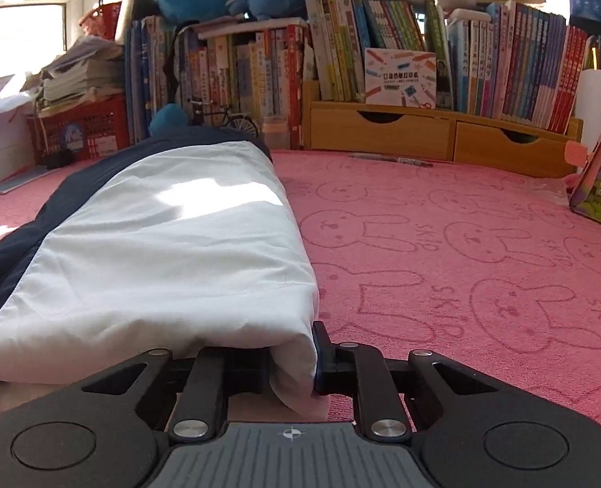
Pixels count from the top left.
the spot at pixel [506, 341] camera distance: 16.5cm
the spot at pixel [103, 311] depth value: 10.0cm
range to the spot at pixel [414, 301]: 20.5cm
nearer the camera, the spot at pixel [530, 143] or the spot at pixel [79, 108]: the spot at pixel [530, 143]
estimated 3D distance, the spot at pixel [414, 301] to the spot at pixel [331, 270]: 6.4cm
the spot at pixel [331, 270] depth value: 23.8cm
